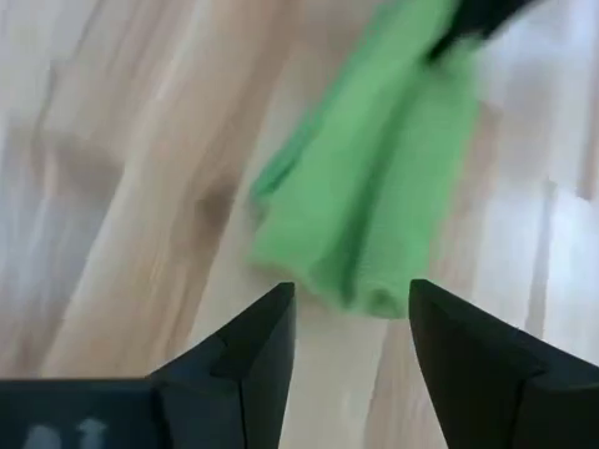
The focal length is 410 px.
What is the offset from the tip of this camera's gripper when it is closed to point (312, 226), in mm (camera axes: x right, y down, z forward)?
(-8, -19, 59)

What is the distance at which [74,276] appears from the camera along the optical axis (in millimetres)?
139

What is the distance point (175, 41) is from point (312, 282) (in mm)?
111

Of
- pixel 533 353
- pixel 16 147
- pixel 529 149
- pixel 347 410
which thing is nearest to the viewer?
pixel 533 353

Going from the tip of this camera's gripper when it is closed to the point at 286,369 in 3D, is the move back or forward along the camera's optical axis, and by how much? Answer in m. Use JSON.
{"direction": "back", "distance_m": 0.021}

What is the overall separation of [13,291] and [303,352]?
10.6 cm

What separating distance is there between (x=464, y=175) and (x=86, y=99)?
0.18m

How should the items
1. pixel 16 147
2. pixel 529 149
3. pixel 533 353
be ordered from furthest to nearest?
pixel 529 149 → pixel 16 147 → pixel 533 353

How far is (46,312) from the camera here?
5.32 inches

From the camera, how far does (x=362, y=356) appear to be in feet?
0.59

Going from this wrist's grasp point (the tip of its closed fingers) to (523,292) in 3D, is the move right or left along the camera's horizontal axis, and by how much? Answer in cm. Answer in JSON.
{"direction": "right", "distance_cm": 11.4}

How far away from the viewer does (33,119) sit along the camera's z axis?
140mm

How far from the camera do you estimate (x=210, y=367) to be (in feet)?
0.20

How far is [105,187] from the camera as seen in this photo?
14.6cm

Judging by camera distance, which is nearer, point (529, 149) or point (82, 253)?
point (82, 253)

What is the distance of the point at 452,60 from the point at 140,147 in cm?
16.5

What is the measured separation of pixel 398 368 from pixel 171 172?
0.435ft

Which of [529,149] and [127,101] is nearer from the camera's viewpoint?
[127,101]

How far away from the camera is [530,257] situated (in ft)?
0.75

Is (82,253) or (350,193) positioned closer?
(82,253)

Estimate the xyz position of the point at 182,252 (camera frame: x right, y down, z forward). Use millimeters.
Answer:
(-44, 11, 154)

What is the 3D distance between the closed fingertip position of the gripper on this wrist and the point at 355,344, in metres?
0.08

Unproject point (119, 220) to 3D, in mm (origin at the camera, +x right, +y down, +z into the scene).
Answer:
(-65, -2, 147)

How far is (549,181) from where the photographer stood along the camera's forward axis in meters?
0.24

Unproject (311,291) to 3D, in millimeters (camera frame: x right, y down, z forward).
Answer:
(5, 28, 171)

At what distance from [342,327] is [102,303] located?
0.10 meters

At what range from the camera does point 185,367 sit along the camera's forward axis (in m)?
0.06
